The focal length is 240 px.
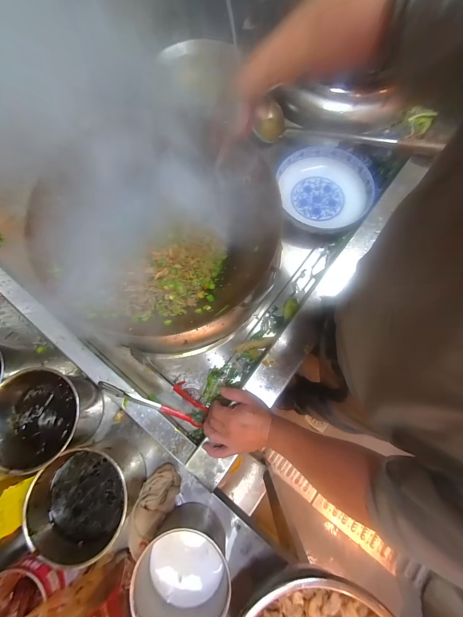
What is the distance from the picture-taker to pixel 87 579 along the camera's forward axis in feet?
1.197

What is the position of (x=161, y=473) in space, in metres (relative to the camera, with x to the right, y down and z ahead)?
(-0.124, 0.291, 0.430)

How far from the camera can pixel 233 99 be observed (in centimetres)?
42.2

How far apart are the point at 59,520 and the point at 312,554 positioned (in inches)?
47.33

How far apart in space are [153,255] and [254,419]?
1.244 ft

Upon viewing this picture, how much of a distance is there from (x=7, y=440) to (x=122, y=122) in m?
0.814

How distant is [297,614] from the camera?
344 millimetres

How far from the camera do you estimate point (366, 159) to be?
0.649m

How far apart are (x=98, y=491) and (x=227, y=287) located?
42.6cm

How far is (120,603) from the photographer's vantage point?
37.9 cm

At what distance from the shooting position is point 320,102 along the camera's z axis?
0.645 m

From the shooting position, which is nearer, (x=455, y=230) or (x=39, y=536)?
(x=455, y=230)

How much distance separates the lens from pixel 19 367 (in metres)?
0.485

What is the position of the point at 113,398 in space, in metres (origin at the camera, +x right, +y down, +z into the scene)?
(-0.241, 0.183, 0.496)

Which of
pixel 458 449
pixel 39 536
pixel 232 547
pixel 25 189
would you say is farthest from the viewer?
pixel 25 189

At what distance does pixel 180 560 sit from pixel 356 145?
985 millimetres

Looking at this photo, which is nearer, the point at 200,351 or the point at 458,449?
the point at 458,449

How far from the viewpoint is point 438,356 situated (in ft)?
0.666

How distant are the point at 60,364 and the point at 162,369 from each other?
21.6 cm

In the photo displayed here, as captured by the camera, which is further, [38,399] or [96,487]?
[38,399]

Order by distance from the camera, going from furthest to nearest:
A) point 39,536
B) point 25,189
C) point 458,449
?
point 25,189 > point 39,536 > point 458,449

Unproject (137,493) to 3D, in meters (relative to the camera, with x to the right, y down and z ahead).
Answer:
(-0.163, 0.321, 0.422)

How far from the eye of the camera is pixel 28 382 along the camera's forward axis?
44.0 centimetres
